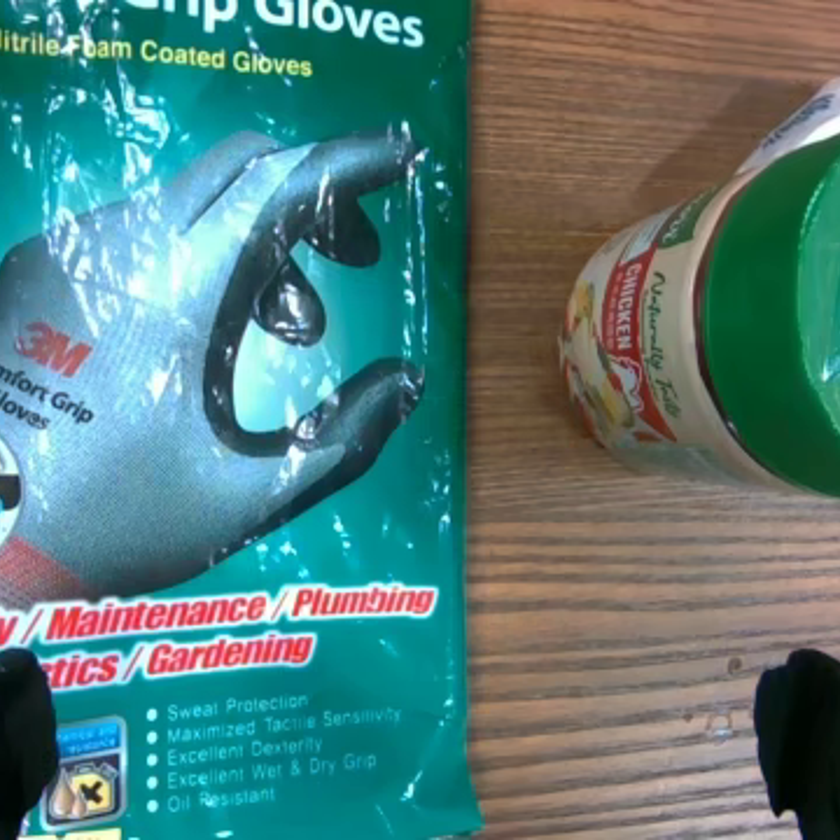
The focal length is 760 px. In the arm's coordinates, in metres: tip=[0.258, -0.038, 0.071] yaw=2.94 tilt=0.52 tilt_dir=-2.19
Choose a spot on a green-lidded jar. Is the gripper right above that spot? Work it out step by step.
Green-lidded jar: pixel (838, 339)
Spot straight below the gripper: (336, 581)
Error right in the picture ≈ 0.069 m
Error up in the picture ≈ 0.048 m
Picture right, in the arm's axes = (cos(yaw), sin(yaw)) = (cos(2.94), sin(2.94)) = (-0.980, 0.200)
Picture up, in the arm's axes = (-sin(yaw), cos(yaw)) = (-0.200, -0.980)
Move = error right · picture right + error up · picture up = 0.069 · (-0.980, 0.200) + 0.048 · (-0.200, -0.980) = (-0.077, -0.033) m
New position = tip + move = (0.258, -0.038) + (-0.077, -0.033) = (0.181, -0.071) m
Distance to move = √((-0.077)² + (-0.033)²) = 0.084 m
Lined up (within 0.02 m)? 0.084 ≥ 0.02, so no
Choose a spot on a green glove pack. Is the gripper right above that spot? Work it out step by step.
Green glove pack: pixel (143, 183)
Spot straight below the gripper: (336, 581)
Error right in the picture ≈ -0.041 m
Error up in the picture ≈ 0.084 m
Picture right, in the arm's axes = (cos(yaw), sin(yaw)) = (cos(2.94), sin(2.94)) = (-0.980, 0.200)
Picture up, in the arm's axes = (-sin(yaw), cos(yaw)) = (-0.200, -0.980)
Move = error right · picture right + error up · picture up = -0.041 · (-0.980, 0.200) + 0.084 · (-0.200, -0.980) = (0.023, -0.091) m
New position = tip + move = (0.258, -0.038) + (0.023, -0.091) = (0.281, -0.129) m
Distance to move = √(0.023² + (-0.091)²) = 0.094 m
Lined up (within 0.02 m)? 0.094 ≥ 0.02, so no
